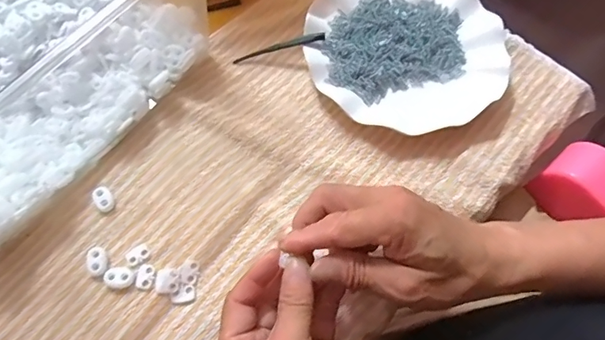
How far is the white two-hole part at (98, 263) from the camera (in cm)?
35.8
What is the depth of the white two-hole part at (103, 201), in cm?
37.8
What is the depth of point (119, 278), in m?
0.347
